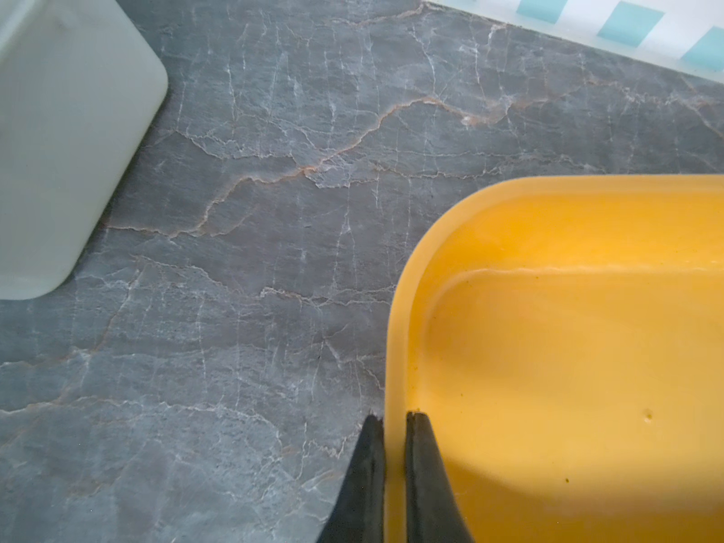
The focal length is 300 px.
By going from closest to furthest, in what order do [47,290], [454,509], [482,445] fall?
1. [454,509]
2. [482,445]
3. [47,290]

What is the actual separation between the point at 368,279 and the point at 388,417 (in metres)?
0.081

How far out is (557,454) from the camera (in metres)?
0.136

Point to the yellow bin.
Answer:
(611,211)

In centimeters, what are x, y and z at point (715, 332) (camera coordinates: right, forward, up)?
(18.2, 13.9, -3.0)

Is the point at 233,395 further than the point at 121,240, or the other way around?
the point at 121,240

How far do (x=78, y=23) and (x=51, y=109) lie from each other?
3.4 centimetres

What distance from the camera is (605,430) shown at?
0.136 m

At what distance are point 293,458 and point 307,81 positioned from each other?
19.2 centimetres

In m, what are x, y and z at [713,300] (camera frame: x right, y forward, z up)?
(0.184, 0.141, -0.014)

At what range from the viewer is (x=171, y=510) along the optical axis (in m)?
0.147

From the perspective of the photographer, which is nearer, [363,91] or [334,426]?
[334,426]

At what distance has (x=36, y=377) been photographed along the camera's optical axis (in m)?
0.164

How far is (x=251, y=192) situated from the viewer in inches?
6.85

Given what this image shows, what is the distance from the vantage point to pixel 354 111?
0.179 m

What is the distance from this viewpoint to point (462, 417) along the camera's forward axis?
5.52 inches

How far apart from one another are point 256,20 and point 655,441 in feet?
1.027

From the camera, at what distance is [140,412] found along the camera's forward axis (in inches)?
6.17
